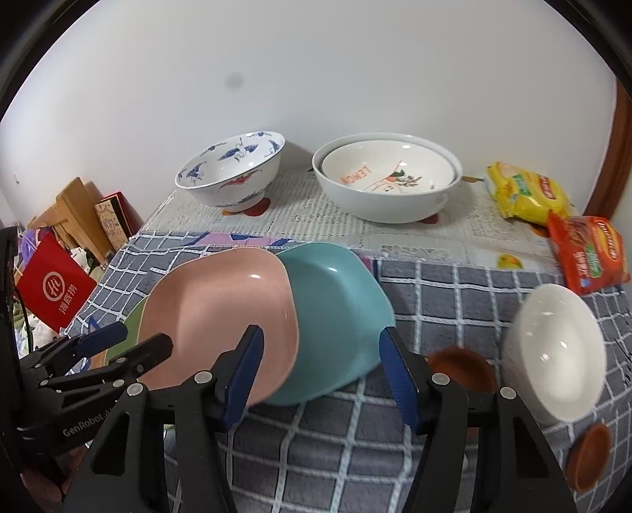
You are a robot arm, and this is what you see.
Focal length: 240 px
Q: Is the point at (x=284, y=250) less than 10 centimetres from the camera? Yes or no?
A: no
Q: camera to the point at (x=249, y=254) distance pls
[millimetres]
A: 208 millimetres
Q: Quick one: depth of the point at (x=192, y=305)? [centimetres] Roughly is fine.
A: 21 centimetres
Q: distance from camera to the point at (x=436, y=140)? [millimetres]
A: 335 millimetres
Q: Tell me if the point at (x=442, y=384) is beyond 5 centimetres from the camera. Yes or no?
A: yes
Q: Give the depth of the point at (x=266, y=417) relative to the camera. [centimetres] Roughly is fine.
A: 16 centimetres
